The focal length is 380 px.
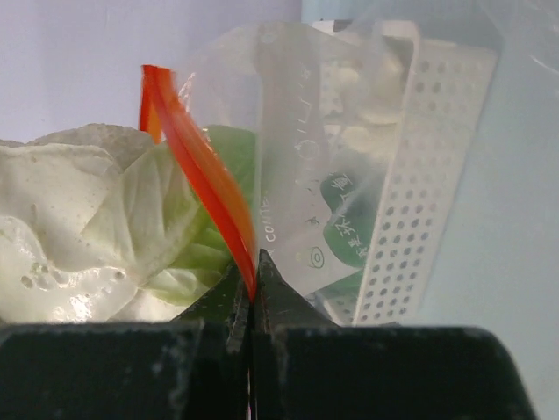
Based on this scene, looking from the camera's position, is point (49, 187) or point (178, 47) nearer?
point (49, 187)

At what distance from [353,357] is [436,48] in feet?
0.977

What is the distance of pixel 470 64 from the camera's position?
29.9cm

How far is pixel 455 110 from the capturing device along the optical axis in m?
0.312

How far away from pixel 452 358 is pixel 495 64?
342 millimetres

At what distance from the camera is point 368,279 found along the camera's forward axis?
1.174ft

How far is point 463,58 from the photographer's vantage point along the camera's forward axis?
294mm

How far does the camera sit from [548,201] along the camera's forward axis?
27.5 centimetres

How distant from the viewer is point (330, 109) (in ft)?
1.078

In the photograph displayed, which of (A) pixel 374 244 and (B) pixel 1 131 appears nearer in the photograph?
(A) pixel 374 244

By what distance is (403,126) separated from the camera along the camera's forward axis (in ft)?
0.977

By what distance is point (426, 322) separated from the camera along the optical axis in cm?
40.2

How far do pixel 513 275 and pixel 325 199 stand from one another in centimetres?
15.7

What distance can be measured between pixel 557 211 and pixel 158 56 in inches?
24.35

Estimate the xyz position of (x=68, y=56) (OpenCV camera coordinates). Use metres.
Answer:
(-0.355, -0.257, 0.607)

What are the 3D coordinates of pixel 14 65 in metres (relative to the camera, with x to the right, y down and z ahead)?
(-0.434, -0.237, 0.585)

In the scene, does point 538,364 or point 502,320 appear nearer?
point 538,364
